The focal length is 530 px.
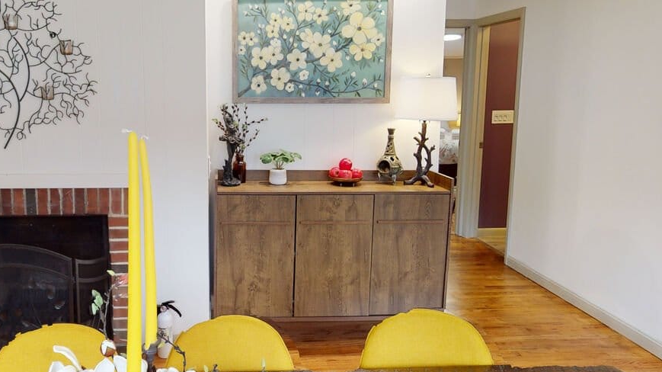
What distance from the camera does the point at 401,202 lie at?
3265 millimetres

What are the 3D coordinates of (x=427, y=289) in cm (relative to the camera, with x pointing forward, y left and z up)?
(340, -54, -61)

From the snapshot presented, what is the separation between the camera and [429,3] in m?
3.50

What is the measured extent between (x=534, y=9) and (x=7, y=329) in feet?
13.8

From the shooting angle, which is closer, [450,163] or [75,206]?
[75,206]

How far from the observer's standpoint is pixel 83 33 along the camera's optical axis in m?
2.54

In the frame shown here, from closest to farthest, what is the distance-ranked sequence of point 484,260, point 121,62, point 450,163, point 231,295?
point 121,62 → point 231,295 → point 484,260 → point 450,163

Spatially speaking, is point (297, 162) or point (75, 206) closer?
point (75, 206)

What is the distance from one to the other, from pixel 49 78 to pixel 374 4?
2006mm

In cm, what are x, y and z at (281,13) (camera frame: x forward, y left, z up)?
(328, 34, 109)

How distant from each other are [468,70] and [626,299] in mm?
2418

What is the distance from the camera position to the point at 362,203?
3220 millimetres

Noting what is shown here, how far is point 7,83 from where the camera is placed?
250 cm

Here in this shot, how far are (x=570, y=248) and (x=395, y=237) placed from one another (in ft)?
4.70

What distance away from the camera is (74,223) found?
271cm

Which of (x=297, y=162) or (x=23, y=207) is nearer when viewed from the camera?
(x=23, y=207)

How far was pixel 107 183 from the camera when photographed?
2.71 metres

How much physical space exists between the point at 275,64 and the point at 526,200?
93.8 inches

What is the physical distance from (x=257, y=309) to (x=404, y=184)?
46.9 inches

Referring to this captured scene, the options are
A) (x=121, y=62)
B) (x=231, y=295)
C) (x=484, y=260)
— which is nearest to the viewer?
(x=121, y=62)

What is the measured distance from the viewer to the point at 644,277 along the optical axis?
3408 mm

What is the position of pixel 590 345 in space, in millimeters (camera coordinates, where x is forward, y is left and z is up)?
(3385, -1423, -891)

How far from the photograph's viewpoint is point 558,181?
13.6 feet
